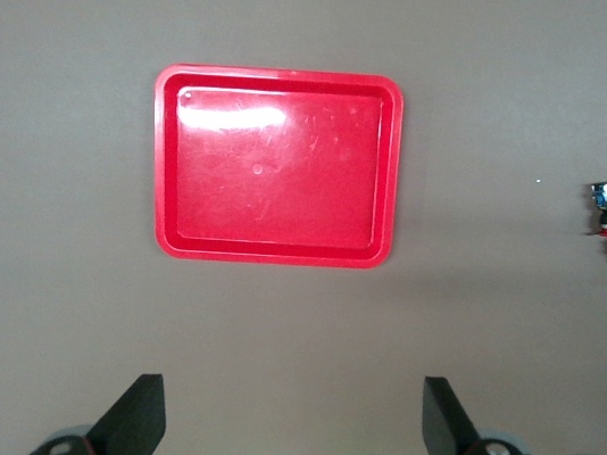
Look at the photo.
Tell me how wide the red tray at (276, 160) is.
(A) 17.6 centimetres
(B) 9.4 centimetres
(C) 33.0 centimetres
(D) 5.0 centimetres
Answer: (C)
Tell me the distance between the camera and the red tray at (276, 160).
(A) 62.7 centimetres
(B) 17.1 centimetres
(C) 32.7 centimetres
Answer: (A)
